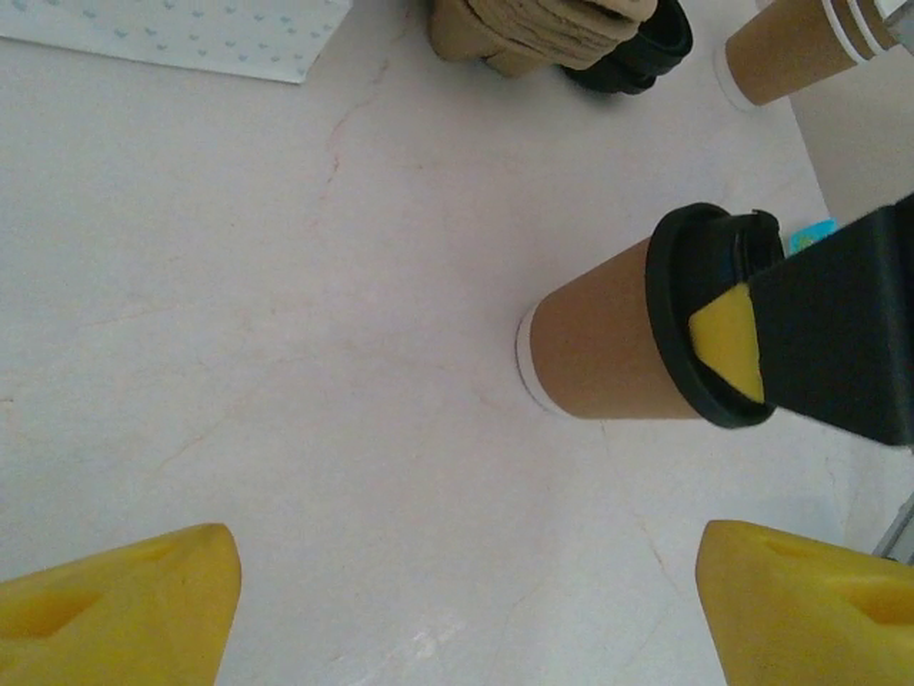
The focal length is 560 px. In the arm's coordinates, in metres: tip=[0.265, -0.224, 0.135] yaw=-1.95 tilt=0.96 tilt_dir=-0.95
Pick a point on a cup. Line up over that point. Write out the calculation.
Cup: at (607, 350)
Spot straight below the gripper: (250, 539)
Gap right in the image ≈ 0.111 m
Gap up in the image ≈ 0.068 m
Image right, in the arm's axes = (cos(yaw), sin(yaw)) = (cos(-1.95), sin(-1.95)) = (-0.370, -0.929)
Image up, in the arm's axes = (-sin(yaw), cos(yaw)) = (0.929, -0.370)
Move = gap right × image right + gap up × image up = 0.111 × (-0.370, -0.929) + 0.068 × (0.929, -0.370) = (0.022, -0.128) m
New position = tip + move = (0.265, -0.224) + (0.022, -0.128) = (0.287, -0.352) m
Distance to move = √(0.022² + (-0.128)²) = 0.130 m
Lined up to begin with (within 0.02 m)? 0.130 ≥ 0.02, so no
